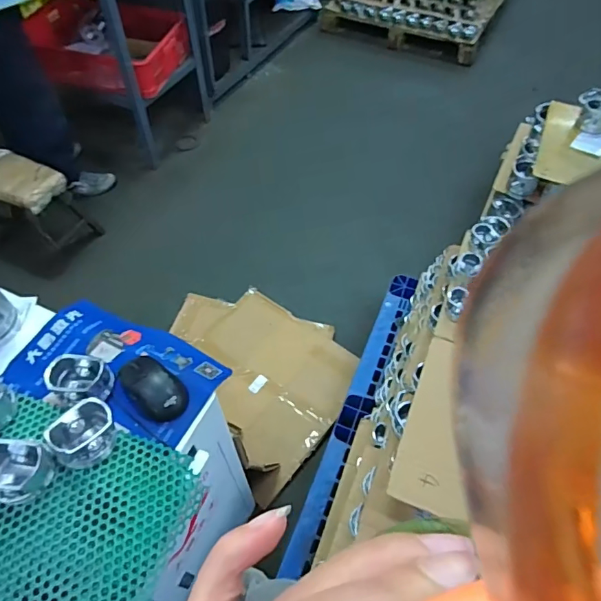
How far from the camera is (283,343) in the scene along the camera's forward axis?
1475 millimetres

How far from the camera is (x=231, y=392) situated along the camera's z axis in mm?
1371

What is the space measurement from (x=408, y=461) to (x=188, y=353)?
48.5 centimetres

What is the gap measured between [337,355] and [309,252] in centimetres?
69.3

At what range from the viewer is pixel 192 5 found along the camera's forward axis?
1.778m

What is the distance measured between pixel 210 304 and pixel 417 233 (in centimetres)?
97.7

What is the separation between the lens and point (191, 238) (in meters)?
1.915

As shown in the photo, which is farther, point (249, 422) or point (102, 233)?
point (102, 233)

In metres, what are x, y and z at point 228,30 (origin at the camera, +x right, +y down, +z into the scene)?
(-0.318, -1.190, 2.100)

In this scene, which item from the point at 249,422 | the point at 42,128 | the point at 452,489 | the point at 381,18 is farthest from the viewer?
the point at 381,18

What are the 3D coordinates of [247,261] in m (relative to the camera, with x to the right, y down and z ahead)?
(-0.228, -0.163, 2.000)

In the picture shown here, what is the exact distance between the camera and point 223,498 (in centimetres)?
87.3

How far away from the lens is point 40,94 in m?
1.479

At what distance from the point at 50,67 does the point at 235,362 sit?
119.9cm

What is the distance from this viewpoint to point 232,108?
229.5cm

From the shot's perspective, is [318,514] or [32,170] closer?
[318,514]

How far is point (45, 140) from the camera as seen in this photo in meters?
1.525

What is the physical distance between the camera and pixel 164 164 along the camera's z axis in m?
2.098

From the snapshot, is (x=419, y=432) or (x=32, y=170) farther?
(x=32, y=170)

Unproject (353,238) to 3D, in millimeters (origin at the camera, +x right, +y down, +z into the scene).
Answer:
(224, -263, 2002)

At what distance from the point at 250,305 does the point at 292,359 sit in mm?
252

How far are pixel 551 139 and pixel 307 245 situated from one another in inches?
38.62

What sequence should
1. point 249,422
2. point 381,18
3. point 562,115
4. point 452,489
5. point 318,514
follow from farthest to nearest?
point 381,18 > point 562,115 > point 249,422 > point 318,514 > point 452,489
